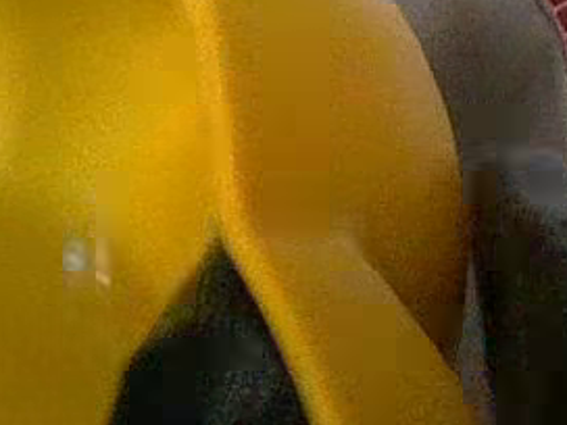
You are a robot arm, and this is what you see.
From the camera's viewpoint, the closer of pixel column 563, row 244 and pixel column 555, row 142 is pixel column 563, row 244.
Given pixel column 422, row 217 and pixel column 236, row 417, the farther one from the lens is pixel column 422, row 217.
The estimated depth of pixel column 265, row 57 from the camera is 7.0cm.
In camera coordinates, pixel column 169, row 332 has a depth of 6.6cm.
The distance between the lens and pixel column 71, row 342 is 17.7cm.
A string stretched from pixel column 169, row 332 to pixel column 563, row 244 would measure 3.3cm.
